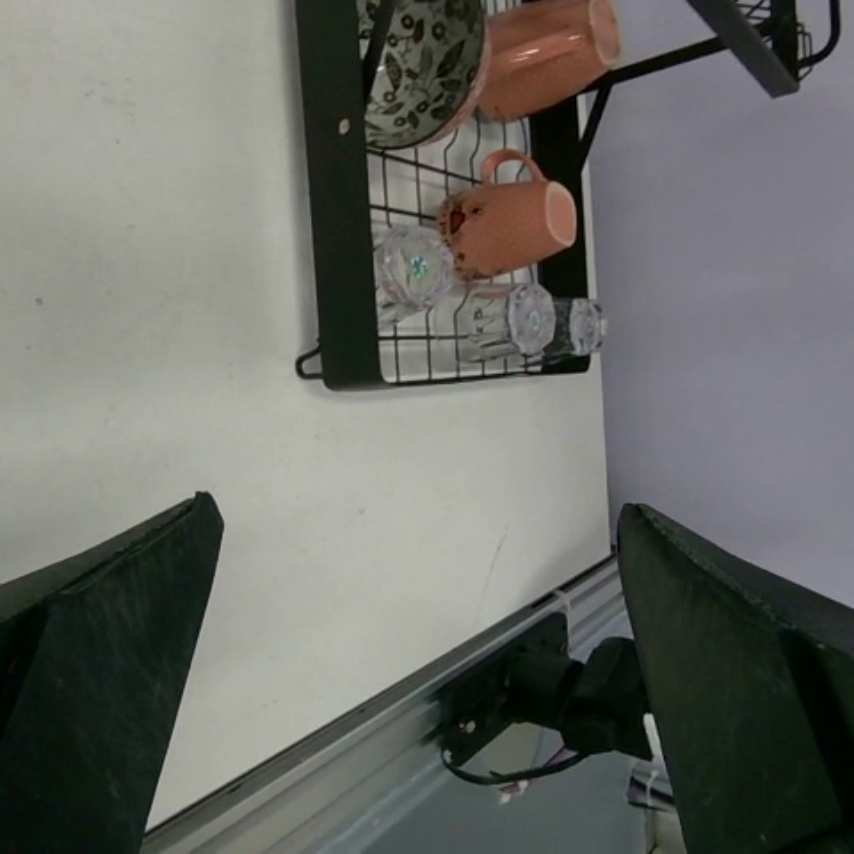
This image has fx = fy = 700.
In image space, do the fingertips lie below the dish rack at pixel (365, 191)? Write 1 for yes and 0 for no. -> 1
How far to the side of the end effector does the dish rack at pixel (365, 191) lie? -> 4.3 cm left
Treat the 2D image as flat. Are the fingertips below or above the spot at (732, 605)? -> above
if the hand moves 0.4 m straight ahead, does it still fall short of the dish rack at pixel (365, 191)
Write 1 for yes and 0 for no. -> 0
